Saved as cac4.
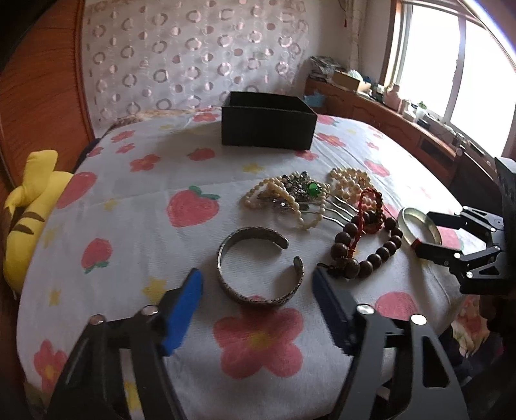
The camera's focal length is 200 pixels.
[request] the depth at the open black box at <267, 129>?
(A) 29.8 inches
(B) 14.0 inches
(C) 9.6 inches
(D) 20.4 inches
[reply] C
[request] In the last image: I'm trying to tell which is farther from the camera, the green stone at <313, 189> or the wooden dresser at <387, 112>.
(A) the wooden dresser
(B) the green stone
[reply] A
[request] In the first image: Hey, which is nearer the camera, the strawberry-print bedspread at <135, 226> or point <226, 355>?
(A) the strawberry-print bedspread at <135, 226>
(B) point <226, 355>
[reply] B
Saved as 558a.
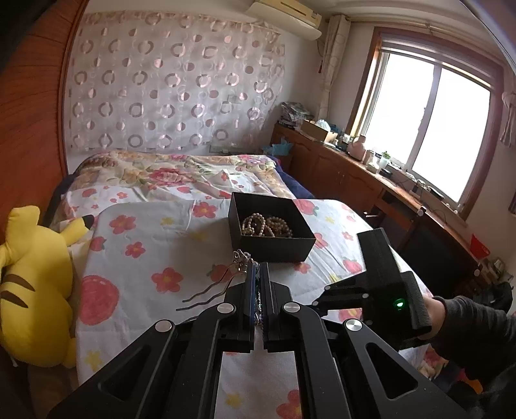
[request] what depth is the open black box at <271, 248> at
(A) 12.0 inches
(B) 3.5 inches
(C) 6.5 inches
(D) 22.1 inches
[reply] A
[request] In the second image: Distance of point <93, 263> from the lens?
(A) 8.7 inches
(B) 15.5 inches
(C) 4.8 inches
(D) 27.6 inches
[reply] A
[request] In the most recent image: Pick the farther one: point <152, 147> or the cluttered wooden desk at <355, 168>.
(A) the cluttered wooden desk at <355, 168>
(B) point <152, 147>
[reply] B
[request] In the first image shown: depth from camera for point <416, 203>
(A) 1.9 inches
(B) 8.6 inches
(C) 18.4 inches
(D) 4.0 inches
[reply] B
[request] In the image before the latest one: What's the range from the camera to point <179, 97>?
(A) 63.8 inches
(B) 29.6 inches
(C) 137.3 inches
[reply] A
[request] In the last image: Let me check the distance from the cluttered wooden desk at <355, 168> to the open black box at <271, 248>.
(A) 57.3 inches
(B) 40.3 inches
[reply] A
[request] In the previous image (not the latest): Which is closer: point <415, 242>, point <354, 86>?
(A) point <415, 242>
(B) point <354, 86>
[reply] A
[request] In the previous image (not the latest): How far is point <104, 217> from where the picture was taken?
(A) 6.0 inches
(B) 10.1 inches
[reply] A
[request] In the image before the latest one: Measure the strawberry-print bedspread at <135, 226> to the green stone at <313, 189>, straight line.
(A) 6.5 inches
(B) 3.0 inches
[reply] A
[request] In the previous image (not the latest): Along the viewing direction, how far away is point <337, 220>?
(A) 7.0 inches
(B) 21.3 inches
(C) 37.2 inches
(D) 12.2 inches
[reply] A
